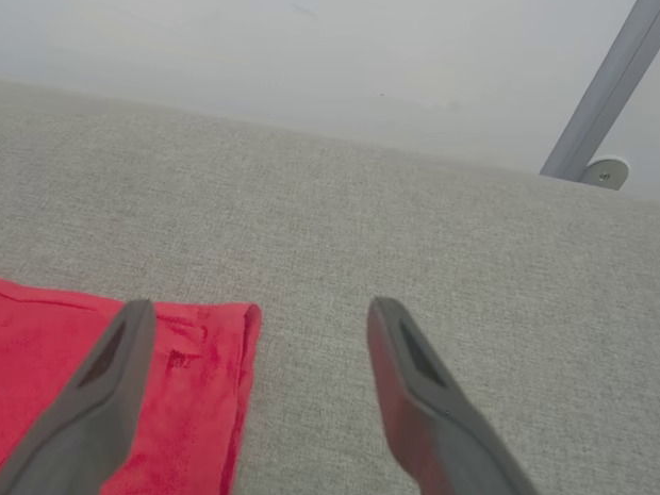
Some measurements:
**Question:** If I'm looking through this camera, how far away is the grey woven tabletop @ column 421, row 214?
**Answer:** ~308 millimetres.

**Question:** Is the slanted grey metal bar @ column 644, row 34 or the surface at column 360, row 488 the nearer one?
**Answer:** The surface at column 360, row 488.

**Question:** The surface at column 606, row 169 vs the surface at column 346, row 467: how much deeper into the scene is the first?
**Answer:** ~407 millimetres.

